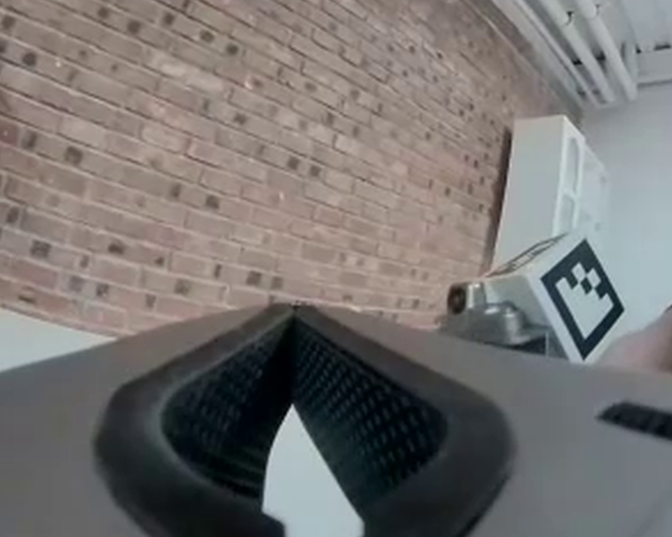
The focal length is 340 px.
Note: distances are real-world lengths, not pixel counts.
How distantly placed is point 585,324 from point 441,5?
5.239 feet

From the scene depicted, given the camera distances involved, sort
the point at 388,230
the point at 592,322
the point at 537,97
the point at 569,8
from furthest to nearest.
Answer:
1. the point at 537,97
2. the point at 569,8
3. the point at 388,230
4. the point at 592,322

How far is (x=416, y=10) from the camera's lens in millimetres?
1134

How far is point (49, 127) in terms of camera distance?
0.58m

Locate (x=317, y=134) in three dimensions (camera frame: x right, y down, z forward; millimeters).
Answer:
(-51, -404, 1001)

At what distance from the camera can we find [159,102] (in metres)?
0.71

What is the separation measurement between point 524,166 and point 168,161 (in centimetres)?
157.8

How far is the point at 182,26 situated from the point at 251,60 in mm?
215

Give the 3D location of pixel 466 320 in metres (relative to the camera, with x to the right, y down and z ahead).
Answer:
(0.086, 0.037, 0.238)

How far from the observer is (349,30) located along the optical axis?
3.191 ft

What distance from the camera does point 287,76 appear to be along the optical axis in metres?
0.89

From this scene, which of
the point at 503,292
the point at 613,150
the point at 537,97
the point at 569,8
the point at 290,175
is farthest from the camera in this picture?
the point at 613,150

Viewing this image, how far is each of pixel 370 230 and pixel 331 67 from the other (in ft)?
1.88

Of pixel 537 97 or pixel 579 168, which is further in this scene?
pixel 537 97

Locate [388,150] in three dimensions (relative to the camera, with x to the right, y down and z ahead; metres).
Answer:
(0.197, -0.412, 1.192)

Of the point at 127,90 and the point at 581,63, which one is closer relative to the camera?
the point at 127,90

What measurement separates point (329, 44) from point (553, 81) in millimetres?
1997

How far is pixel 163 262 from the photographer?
2.750 feet

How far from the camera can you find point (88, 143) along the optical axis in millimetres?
646

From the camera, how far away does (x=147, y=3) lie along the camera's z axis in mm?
604

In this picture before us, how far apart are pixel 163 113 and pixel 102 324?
55.8cm

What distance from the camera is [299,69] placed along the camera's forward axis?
0.91 m

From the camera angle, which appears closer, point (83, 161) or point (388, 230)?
point (83, 161)
